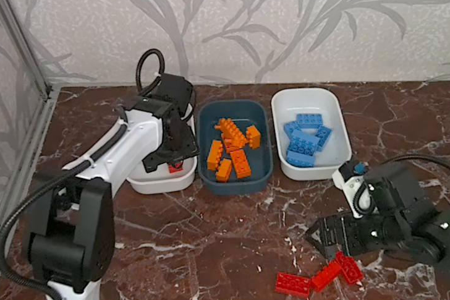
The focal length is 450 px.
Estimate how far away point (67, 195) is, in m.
0.56
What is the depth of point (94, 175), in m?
0.55
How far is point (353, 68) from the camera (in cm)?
124.1
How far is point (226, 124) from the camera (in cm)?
110.2
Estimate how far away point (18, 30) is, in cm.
109.2
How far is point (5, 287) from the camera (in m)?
0.89
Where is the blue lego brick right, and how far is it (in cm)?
(291, 128), 110.9 cm
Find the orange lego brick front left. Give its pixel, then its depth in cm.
(241, 164), 104.4 cm
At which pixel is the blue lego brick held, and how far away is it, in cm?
(305, 121), 113.1 cm
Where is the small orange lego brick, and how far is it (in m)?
(252, 136), 1.070 m
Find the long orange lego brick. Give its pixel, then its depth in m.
(230, 132), 1.084 m
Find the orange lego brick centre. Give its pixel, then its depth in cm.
(222, 175), 102.5 cm
